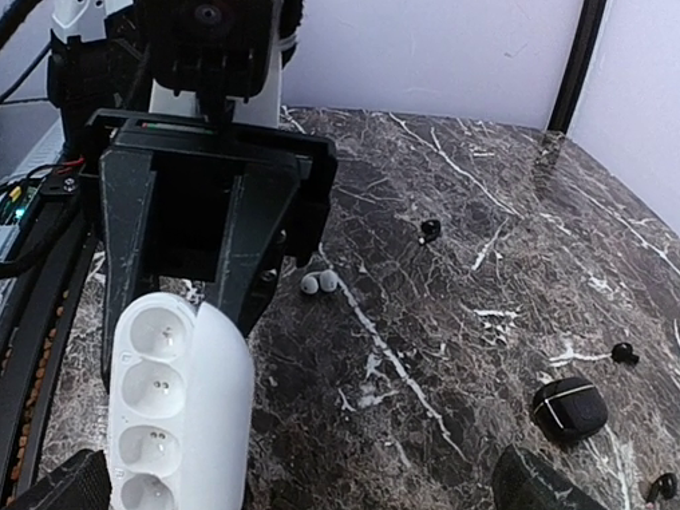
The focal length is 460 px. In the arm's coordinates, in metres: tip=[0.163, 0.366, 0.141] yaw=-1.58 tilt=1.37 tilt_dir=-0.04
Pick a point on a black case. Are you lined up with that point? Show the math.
Black case: at (569, 408)
Going straight down, the gripper lands: below the picture
Offset right in the picture ≈ 0.181 m
Offset up in the picture ≈ 0.091 m
Picture right, in the arm's axes = (cos(yaw), sin(yaw)) = (cos(-1.58), sin(-1.58)) = (-0.009, -1.000)
Picture up, in the arm's axes = (-sin(yaw), cos(yaw)) = (1.000, -0.009)
Move = offset right · picture right + offset up · picture up = 0.181 · (-0.009, -1.000) + 0.091 · (1.000, -0.009) = (0.089, -0.182) m
Target = tip + move = (0.163, 0.366) + (0.089, -0.182) = (0.252, 0.184) m
Distance to move = √(0.089² + (-0.182)²) = 0.203 m
Lined up (within 0.02 m)? 0.203 ≥ 0.02, so no
